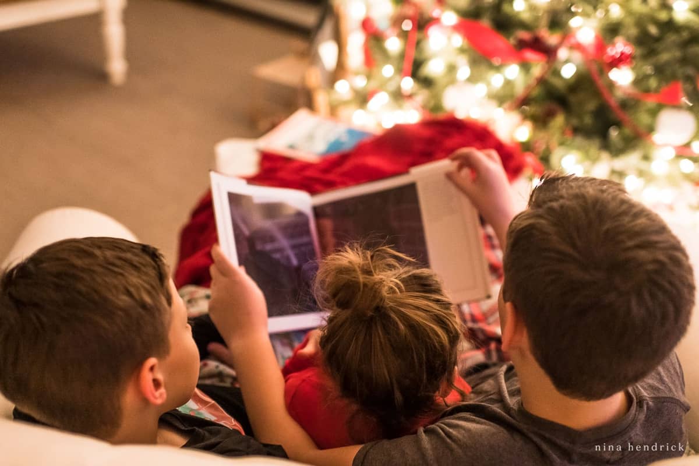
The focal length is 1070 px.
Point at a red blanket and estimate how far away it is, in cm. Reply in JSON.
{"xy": [345, 173], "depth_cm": 182.2}
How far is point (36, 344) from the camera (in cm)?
109.2
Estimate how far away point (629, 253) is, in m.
1.04
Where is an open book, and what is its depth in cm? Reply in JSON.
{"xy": [341, 221], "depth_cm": 155.9}
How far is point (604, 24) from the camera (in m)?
1.86
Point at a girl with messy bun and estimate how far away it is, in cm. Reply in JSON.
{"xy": [375, 350], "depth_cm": 118.3}
